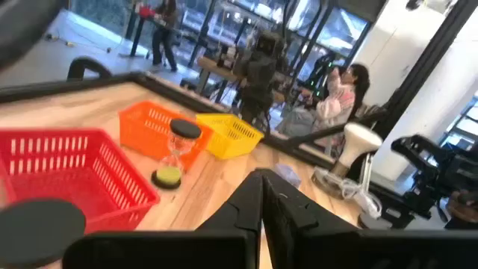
Q: Say how far the tool tip is from the orange basket at (x=146, y=127). Answer in cm.
A: 32.6
Q: If the gripper were to line up with the yellow basket at (x=233, y=145), would it shift left or right?
A: left
Q: How far should the end effector advance along its axis to be level with the yellow basket at (x=233, y=145)? Answer in cm.
A: 37.1
